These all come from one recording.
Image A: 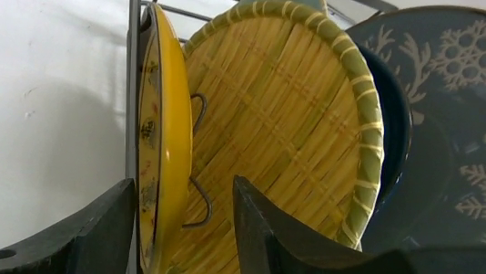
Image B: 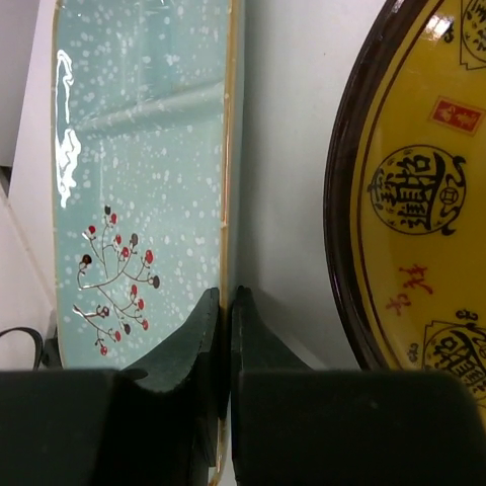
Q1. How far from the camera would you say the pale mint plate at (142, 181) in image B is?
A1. The pale mint plate at (142, 181) in image B sits about 178 millimetres away.

